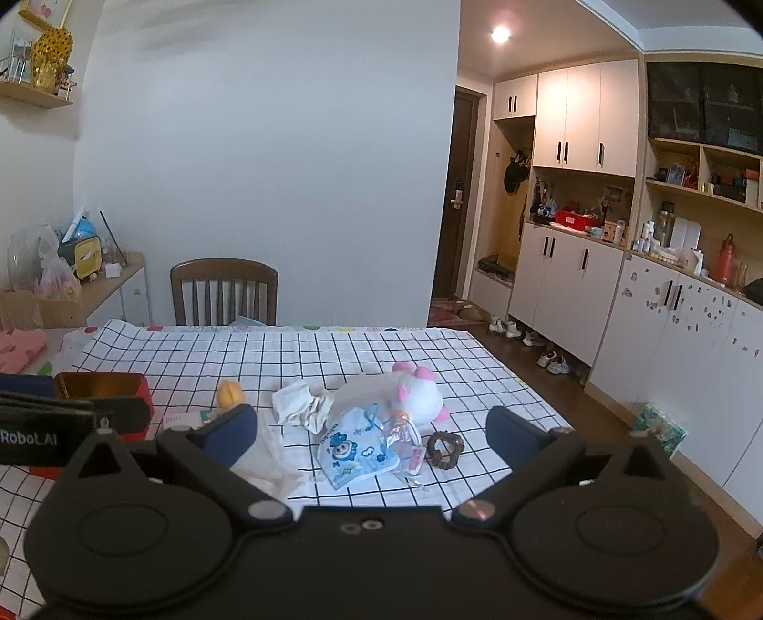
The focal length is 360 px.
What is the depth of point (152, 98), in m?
0.98
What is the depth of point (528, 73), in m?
2.20
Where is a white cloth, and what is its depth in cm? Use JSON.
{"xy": [298, 405], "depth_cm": 50.1}
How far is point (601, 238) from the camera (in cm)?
197.3
